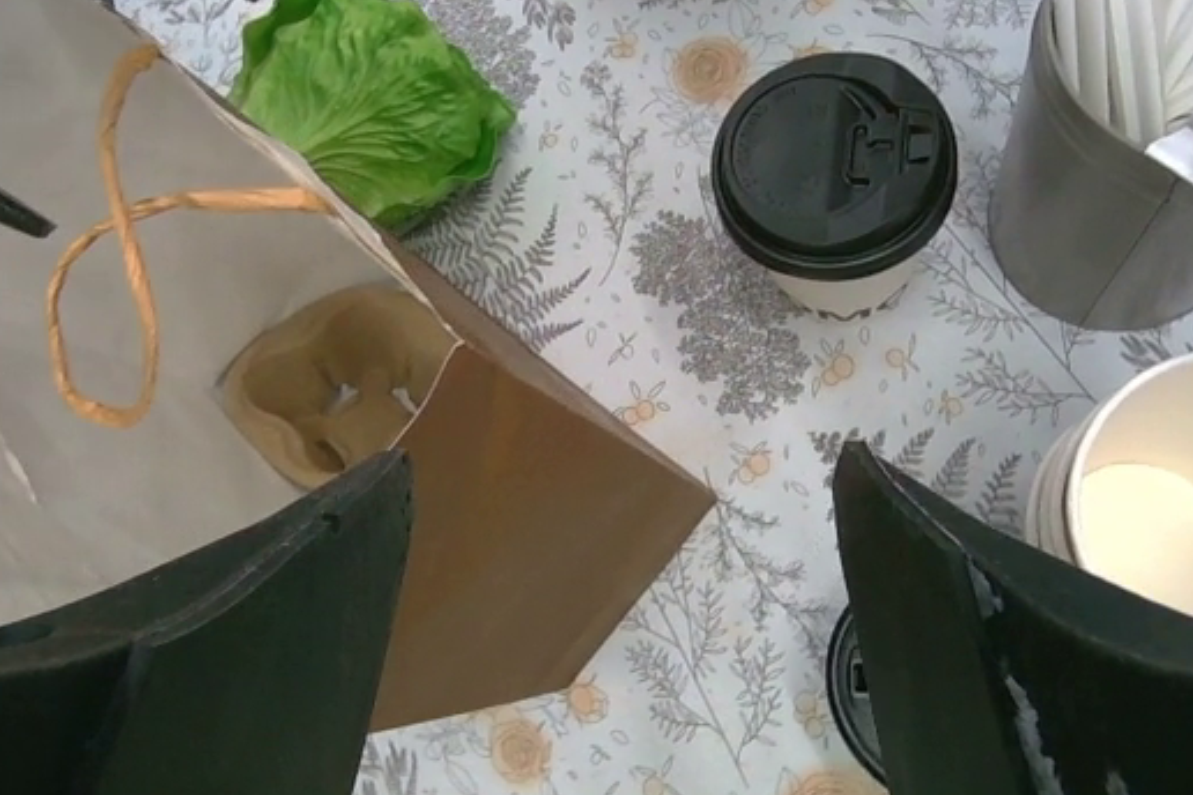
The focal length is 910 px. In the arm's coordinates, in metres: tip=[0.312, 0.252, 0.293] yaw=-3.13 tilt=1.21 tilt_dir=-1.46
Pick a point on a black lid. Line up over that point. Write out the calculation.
Black lid: at (833, 153)
Going straight down, the gripper lands at: (786, 589)
Offset right in the picture ≈ 0.036 m
Offset up in the picture ≈ 0.143 m
Picture right, in the arm's axes = (cos(yaw), sin(yaw)) = (cos(-3.13), sin(-3.13)) = (-1.000, -0.012)
Picture up, in the arm's axes = (-sin(yaw), cos(yaw)) = (0.012, -1.000)
Move = offset right × picture right + offset up × picture up = 0.036 × (-1.000, -0.012) + 0.143 × (0.012, -1.000) = (-0.034, -0.143) m
Goal = tip + move = (0.312, 0.252) + (-0.034, -0.143) = (0.278, 0.109) m
Length of the move = √((-0.034)² + (-0.143)²) = 0.147 m
Lined up already (within 0.02 m)? 0.147 ≥ 0.02, so no
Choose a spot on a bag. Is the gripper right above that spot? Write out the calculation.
Bag: at (551, 516)
Going straight down, the gripper lands at: (786, 589)
Offset right in the picture ≈ -0.048 m
Offset up in the picture ≈ 0.009 m
Picture right, in the arm's axes = (cos(yaw), sin(yaw)) = (cos(-3.13), sin(-3.13)) = (-1.000, -0.012)
Picture up, in the arm's axes = (-sin(yaw), cos(yaw)) = (0.012, -1.000)
Move = offset right × picture right + offset up × picture up = -0.048 × (-1.000, -0.012) + 0.009 × (0.012, -1.000) = (0.048, -0.008) m
Goal = tip + move = (0.312, 0.252) + (0.048, -0.008) = (0.360, 0.244) m
Length of the move = √(0.048² + (-0.008)²) = 0.049 m
Lined up (within 0.02 m)? 0.049 ≥ 0.02, so no
